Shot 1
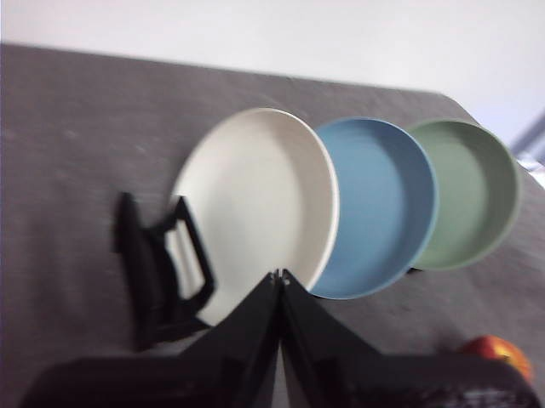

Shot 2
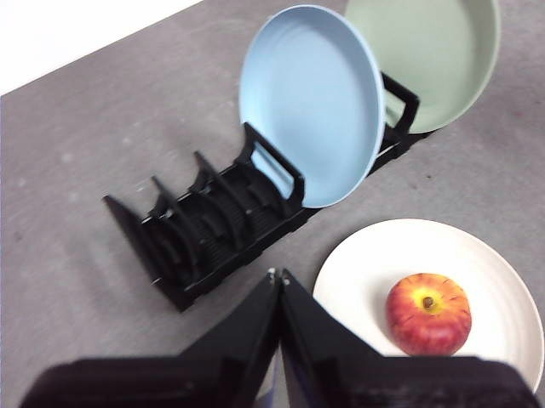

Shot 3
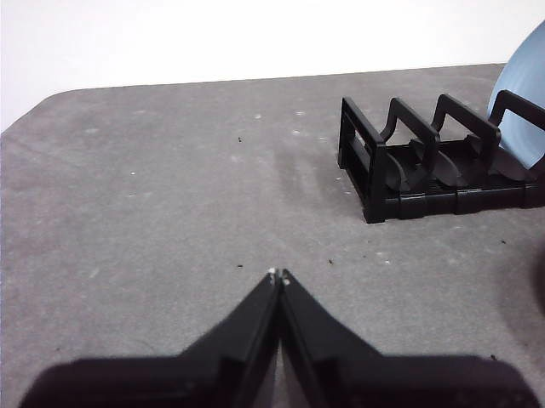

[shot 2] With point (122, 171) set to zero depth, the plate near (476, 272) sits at -131 mm.
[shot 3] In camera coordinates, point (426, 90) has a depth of 651 mm.
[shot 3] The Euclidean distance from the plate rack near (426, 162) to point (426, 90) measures 362 mm.
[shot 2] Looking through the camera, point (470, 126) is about 504 mm away.
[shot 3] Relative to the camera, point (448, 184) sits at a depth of 362 mm.
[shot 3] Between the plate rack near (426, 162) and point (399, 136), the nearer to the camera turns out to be the plate rack near (426, 162).
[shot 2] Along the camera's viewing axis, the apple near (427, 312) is 314 mm out.
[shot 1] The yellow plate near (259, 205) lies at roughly 375 mm from the camera.
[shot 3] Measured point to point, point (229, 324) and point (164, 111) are 570 mm apart.
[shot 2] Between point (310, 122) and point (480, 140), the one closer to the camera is point (310, 122).
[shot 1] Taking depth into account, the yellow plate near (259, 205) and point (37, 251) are 215 mm apart.
